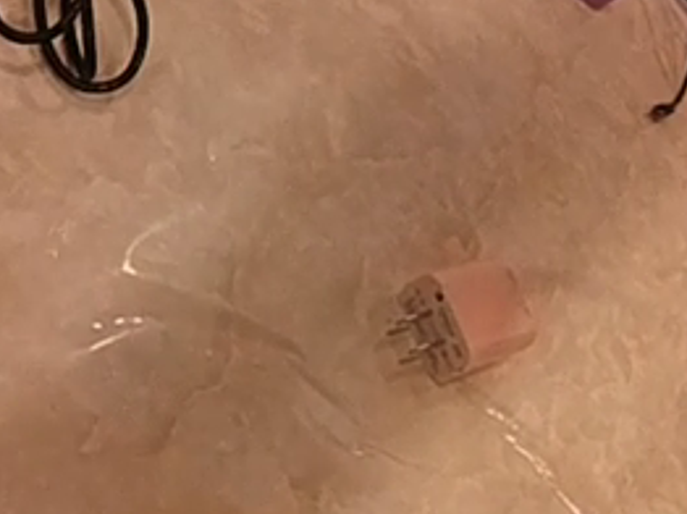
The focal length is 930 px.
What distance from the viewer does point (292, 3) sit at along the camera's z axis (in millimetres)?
419

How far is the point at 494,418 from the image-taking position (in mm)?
384

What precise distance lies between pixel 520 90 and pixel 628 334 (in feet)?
0.472

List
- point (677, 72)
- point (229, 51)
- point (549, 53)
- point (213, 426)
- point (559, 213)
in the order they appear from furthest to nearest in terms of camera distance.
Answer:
1. point (677, 72)
2. point (549, 53)
3. point (559, 213)
4. point (229, 51)
5. point (213, 426)

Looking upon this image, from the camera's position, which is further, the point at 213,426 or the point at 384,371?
the point at 384,371

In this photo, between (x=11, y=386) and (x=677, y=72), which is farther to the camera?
(x=677, y=72)

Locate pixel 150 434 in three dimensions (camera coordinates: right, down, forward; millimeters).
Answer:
(-63, 58, 296)

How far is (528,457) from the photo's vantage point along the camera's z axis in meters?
0.385

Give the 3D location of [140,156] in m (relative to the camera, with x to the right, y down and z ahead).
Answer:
(-0.076, -0.037, 0.338)

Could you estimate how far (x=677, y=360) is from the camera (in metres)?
0.475

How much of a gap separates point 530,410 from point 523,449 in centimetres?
2.0

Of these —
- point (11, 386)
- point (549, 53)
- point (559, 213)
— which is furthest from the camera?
point (549, 53)

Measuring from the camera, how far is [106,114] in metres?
0.337

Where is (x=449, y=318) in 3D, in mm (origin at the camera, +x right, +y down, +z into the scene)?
(41, 24, 360)

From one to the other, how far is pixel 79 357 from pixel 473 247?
0.195m

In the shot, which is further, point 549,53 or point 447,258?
point 549,53

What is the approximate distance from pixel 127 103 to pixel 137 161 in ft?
0.082

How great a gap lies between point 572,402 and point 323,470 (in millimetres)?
143

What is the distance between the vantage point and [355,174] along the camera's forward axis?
39.6cm

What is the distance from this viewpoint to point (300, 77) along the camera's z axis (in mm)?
401

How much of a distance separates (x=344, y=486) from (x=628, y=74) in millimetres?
364

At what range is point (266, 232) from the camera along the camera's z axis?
0.357 metres

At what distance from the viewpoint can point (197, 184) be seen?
13.71 inches
